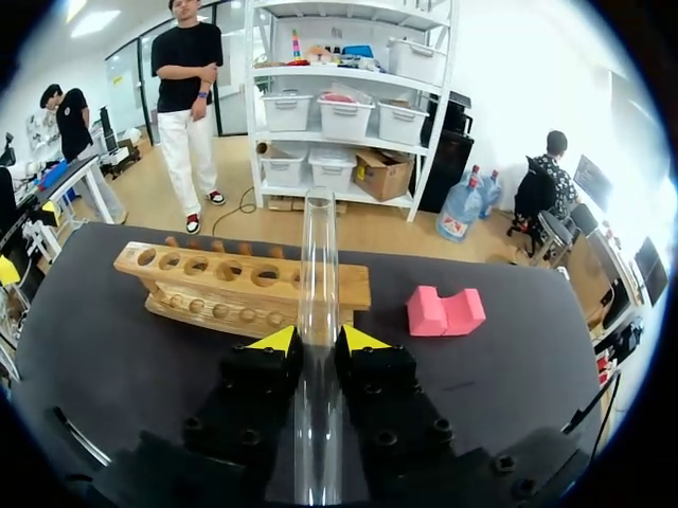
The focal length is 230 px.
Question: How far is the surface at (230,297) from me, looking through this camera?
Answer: 215 mm

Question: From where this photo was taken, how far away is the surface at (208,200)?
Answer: 1702 mm

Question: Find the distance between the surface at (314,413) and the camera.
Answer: 88 mm

